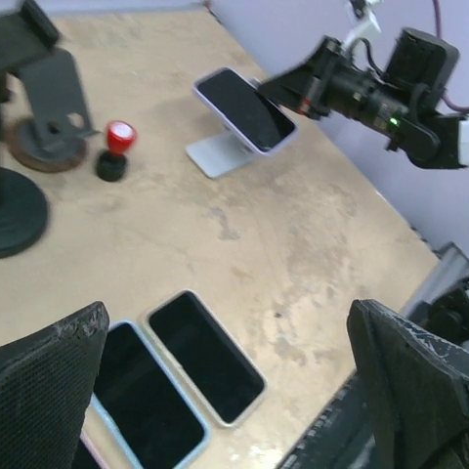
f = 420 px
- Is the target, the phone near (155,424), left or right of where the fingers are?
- The answer is left.
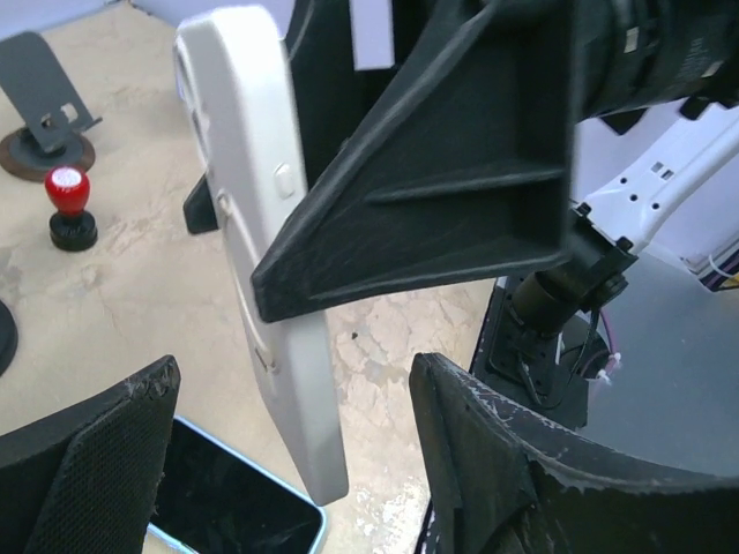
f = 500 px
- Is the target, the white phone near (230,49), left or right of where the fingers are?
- The answer is left.
